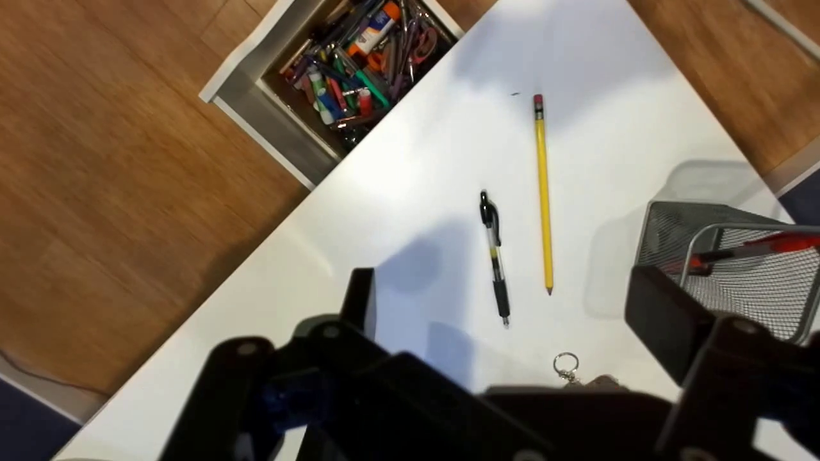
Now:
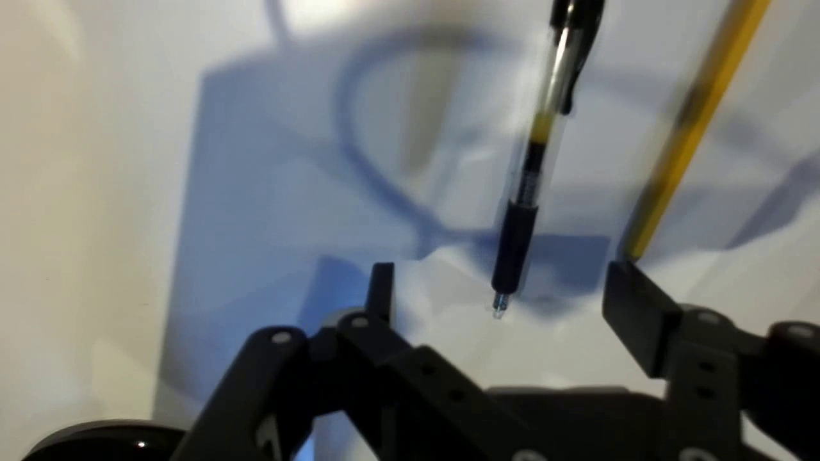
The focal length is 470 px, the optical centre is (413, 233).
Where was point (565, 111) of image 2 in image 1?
[498, 245]
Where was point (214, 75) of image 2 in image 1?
[377, 269]
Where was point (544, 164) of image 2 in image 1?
[499, 265]
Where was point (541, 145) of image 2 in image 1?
[495, 259]
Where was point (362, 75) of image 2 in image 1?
[426, 254]
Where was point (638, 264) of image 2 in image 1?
[552, 291]
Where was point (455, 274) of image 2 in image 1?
[484, 315]
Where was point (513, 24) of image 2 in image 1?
[470, 225]
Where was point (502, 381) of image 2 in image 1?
[524, 360]
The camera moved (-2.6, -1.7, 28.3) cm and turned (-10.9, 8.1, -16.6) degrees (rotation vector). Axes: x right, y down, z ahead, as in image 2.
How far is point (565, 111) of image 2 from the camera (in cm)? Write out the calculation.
Match in image 1: (498, 245)
Lens distortion: small
With the camera's turn undone = (498, 245) rotated by (10.9, -8.1, 16.6) degrees = (438, 171)
Shift in x = 438 - 565 = -127 px
Pixels from centre = 438 - 413 = 25 px
Depth = (focal length × move right - pixels from centre × move ahead) / shift = (470 × (-2.6) - 25 × 28.3) / (-127) = (-1222 - 707.5) / (-127) = -1929.5 / (-127) = 15.2 cm
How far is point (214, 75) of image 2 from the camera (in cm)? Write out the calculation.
Match in image 1: (377, 269)
Lens distortion: small
With the camera's turn undone = (377, 269) rotated by (10.9, -8.1, 16.6) degrees = (313, 158)
Shift in x = 313 - 214 = 99 px
Pixels from centre = 313 - 413 = -100 px
Depth = (focal length × move right - pixels from centre × move ahead) / shift = (470 × (-2.6) - (-100) × 28.3) / 99 = (-1222 - (-2830)) / 99 = 1608 / 99 = 16.2 cm
